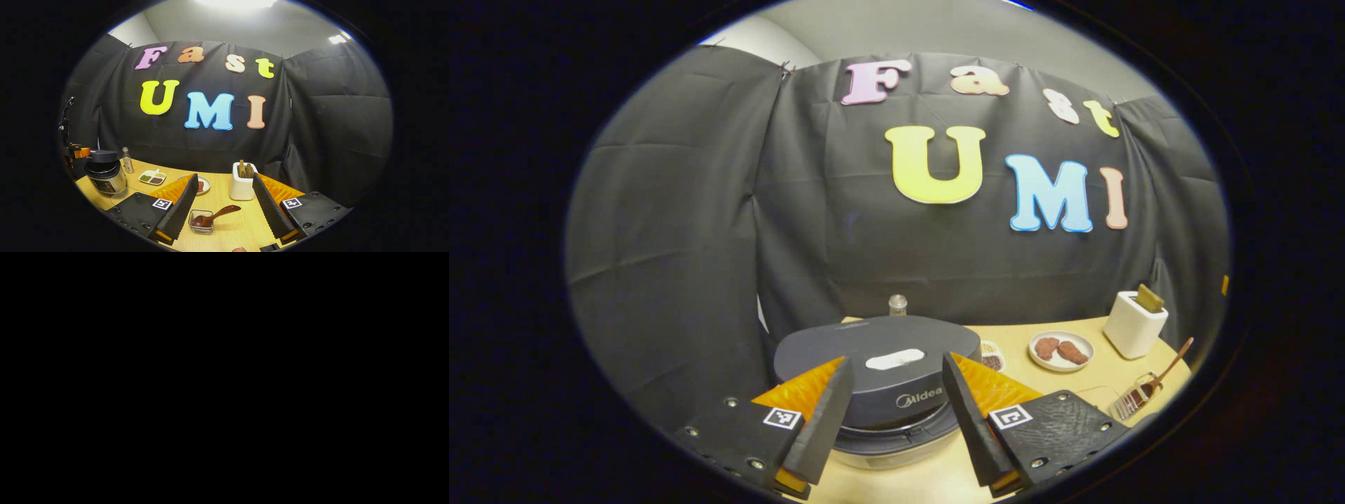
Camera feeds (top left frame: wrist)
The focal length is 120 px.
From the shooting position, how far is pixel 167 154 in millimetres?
765

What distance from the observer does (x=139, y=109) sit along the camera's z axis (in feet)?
2.24

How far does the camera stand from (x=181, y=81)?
76.7 centimetres

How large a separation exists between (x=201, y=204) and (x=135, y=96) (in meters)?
0.97

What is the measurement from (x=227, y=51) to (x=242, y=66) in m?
0.23

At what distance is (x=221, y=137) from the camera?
83.5 centimetres

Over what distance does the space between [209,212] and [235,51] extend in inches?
54.04

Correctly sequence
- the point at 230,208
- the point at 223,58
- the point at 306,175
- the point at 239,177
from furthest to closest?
the point at 223,58 > the point at 306,175 > the point at 239,177 > the point at 230,208

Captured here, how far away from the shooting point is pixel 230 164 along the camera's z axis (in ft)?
2.81

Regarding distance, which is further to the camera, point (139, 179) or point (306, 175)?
point (306, 175)

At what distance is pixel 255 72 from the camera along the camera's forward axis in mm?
893

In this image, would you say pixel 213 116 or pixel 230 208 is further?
pixel 213 116

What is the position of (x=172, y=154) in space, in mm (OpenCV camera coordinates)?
(-397, 231, 774)

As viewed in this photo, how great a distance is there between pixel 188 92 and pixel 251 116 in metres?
0.54

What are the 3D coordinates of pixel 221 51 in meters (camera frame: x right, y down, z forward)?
(-0.033, -0.834, 0.837)

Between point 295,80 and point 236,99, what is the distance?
66.5cm

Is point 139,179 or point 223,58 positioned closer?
point 139,179

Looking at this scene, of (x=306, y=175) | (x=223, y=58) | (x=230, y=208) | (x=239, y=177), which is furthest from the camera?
(x=223, y=58)

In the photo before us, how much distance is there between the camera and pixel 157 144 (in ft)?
2.44

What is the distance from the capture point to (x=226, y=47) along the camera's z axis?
847mm

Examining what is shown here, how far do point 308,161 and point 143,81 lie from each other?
59.77 inches

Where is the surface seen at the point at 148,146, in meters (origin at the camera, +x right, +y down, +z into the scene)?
(-0.598, 0.168, 0.725)

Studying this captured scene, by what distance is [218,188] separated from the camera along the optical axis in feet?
1.79
